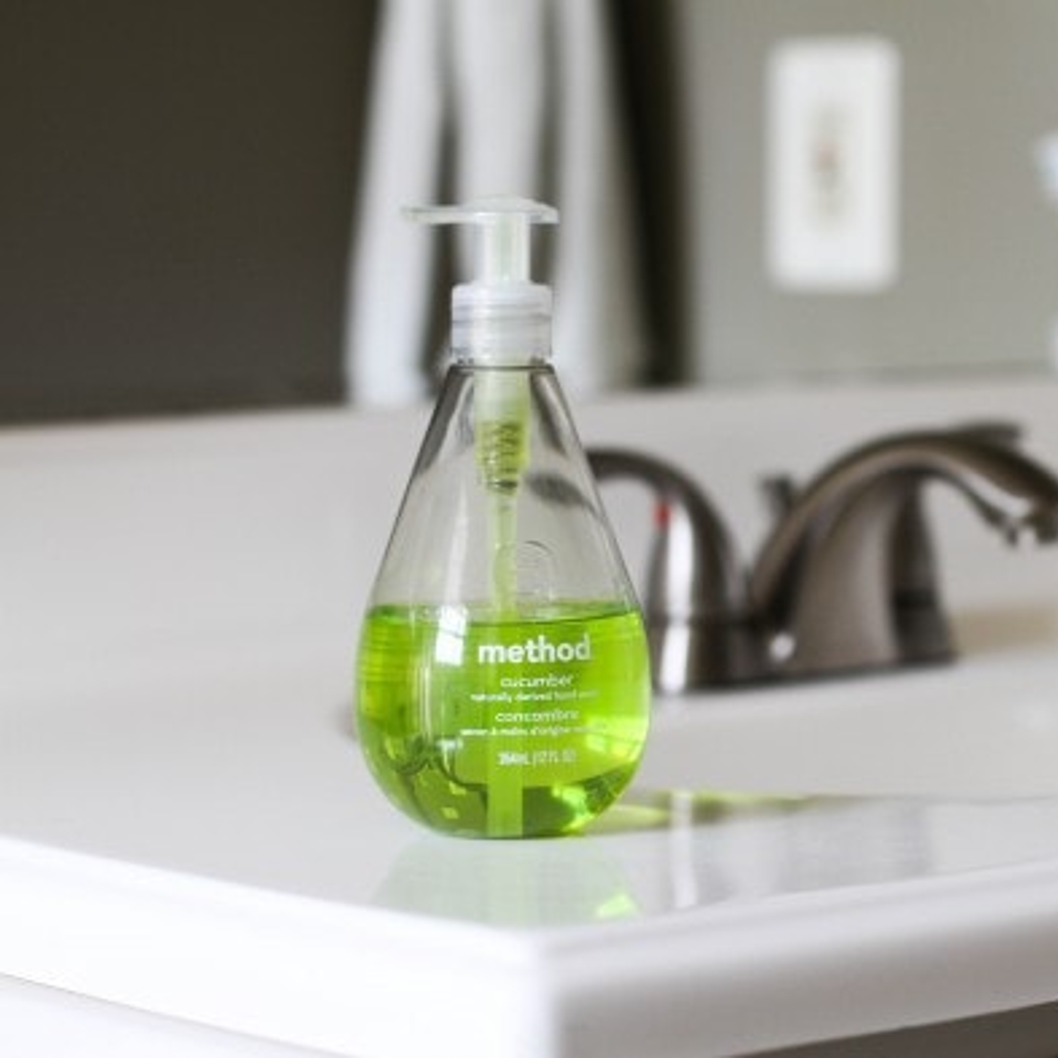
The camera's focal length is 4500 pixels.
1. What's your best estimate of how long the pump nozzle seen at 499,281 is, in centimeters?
4.7 cm
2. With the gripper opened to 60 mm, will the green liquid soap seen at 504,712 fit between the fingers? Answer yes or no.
no
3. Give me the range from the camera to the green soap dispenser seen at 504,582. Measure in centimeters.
127.1 cm
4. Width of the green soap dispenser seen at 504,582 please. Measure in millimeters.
71 mm
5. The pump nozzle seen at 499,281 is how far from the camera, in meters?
1.268 m
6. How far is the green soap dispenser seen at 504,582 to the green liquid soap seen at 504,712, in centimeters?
4.5 cm
